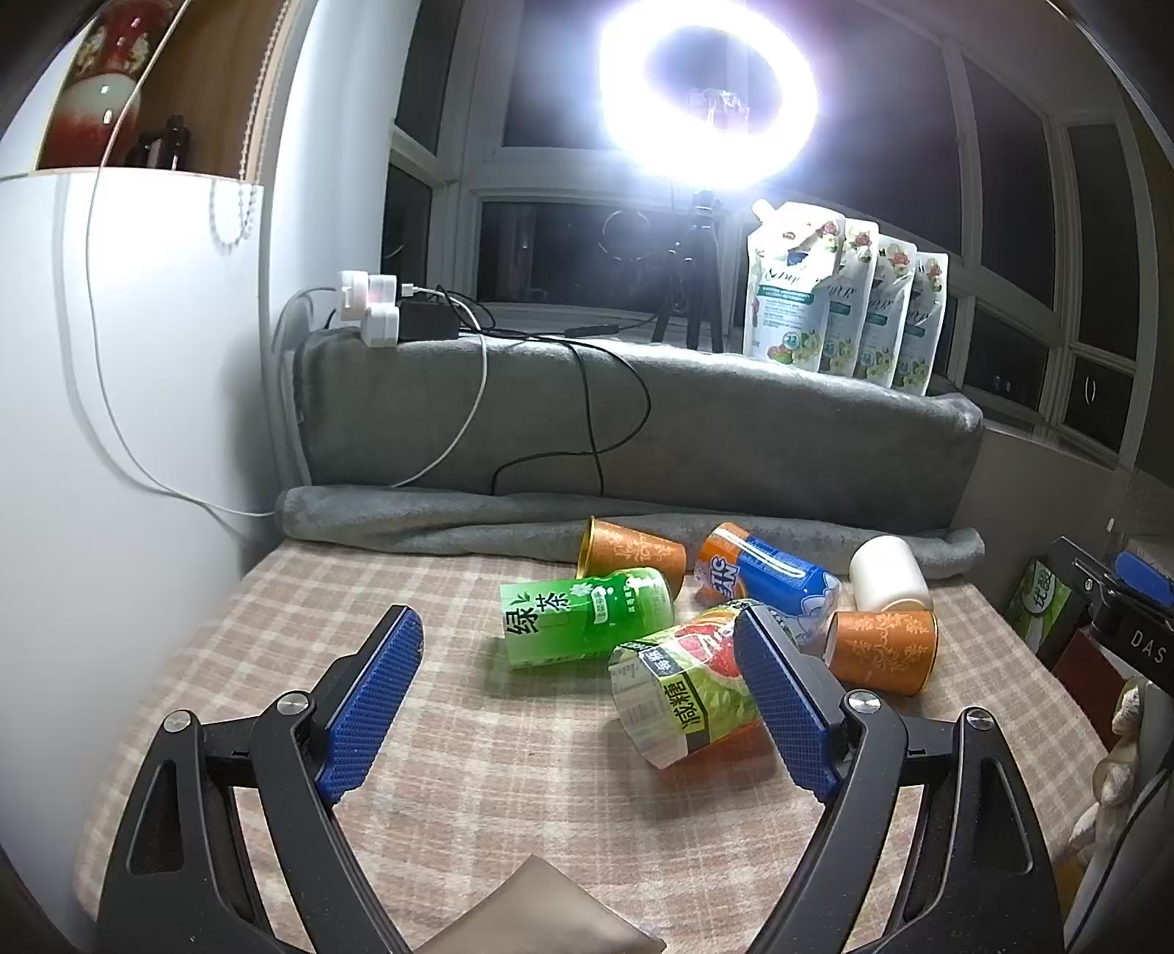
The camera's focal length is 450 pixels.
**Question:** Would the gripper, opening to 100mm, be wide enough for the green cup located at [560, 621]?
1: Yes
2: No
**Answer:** 1: Yes

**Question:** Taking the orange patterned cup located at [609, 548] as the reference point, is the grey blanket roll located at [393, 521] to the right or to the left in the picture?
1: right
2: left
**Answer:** 2: left

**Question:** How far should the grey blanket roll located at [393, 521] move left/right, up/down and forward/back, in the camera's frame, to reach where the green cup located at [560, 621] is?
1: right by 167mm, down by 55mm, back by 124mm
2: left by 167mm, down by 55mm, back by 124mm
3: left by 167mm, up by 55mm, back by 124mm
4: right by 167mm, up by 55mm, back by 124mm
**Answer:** 1: right by 167mm, down by 55mm, back by 124mm

